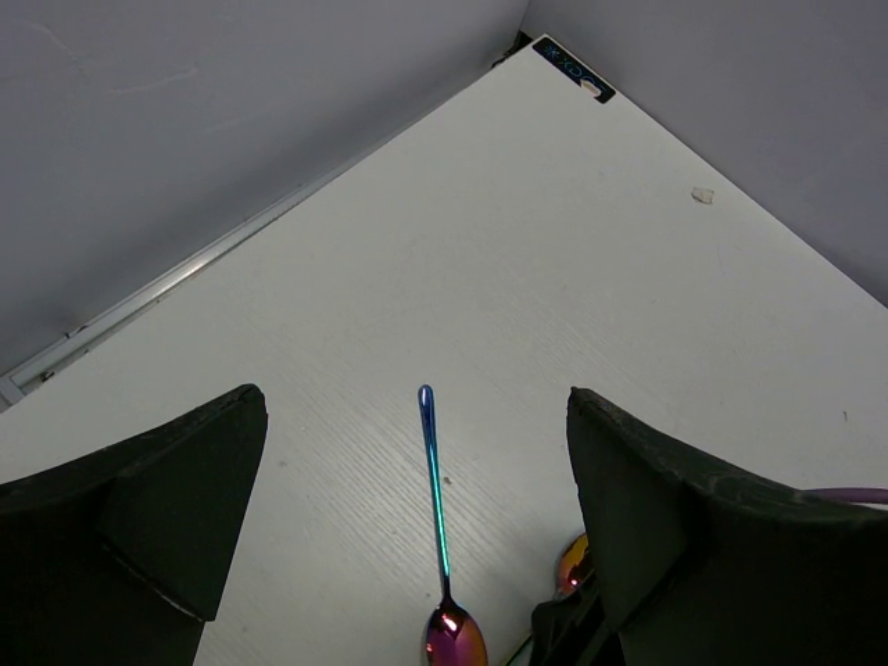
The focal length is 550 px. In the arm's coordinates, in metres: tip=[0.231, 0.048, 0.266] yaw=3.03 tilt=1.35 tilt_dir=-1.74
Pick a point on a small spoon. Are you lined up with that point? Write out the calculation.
Small spoon: pixel (454, 641)
Where the gripper would land, going straight down: (325, 522)
Error right in the image: about 0.087 m
Error up in the image: about -0.072 m
Image right, in the arm's axes = (cos(yaw), sin(yaw)) = (cos(3.03), sin(3.03)) = (-0.994, 0.111)
Image up, in the arm's axes = (-sin(yaw), cos(yaw)) = (-0.111, -0.994)
Move = error right * image right + error up * image up = 0.087 * (-0.994, 0.111) + (-0.072) * (-0.111, -0.994) = (-0.078, 0.081) m
New position = tip + move = (0.231, 0.048) + (-0.078, 0.081) = (0.153, 0.129) m
Length of the move = sqrt((-0.078)^2 + 0.081^2) = 0.112 m
Lined up (within 0.02 m)? 0.112 >= 0.02, so no
